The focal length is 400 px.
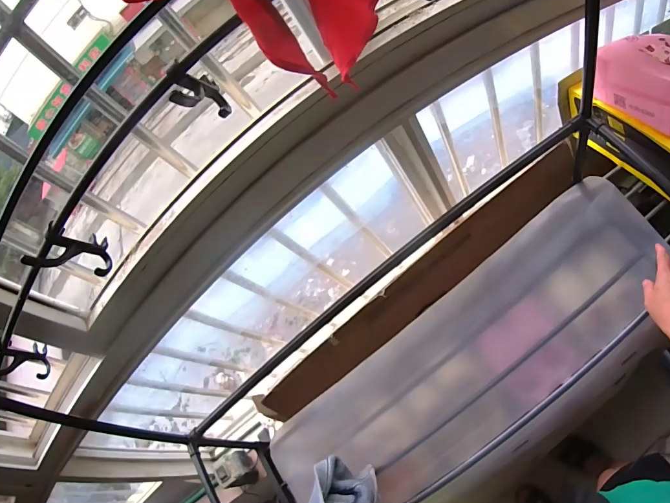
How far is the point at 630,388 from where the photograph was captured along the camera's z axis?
0.747 meters

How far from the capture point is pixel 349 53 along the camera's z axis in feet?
0.781

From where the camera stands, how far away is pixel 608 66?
507 mm

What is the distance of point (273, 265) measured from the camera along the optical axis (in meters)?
1.965

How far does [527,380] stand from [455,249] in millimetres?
259

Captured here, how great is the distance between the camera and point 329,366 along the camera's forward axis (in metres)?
0.707

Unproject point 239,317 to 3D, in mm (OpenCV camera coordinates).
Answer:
(-431, 275, 1719)

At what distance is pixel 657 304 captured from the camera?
0.378 m

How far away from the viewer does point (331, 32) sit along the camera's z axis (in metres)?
0.229

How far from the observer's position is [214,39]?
21.1cm

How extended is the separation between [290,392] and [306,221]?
110.4 centimetres

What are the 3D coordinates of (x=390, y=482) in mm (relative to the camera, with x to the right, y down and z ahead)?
(74, 389, 593)

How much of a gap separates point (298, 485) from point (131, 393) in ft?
1.284

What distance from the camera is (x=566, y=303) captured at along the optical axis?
2.007ft

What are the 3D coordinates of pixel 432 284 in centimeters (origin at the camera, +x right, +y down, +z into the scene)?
(16.8, 5.7, 67.2)
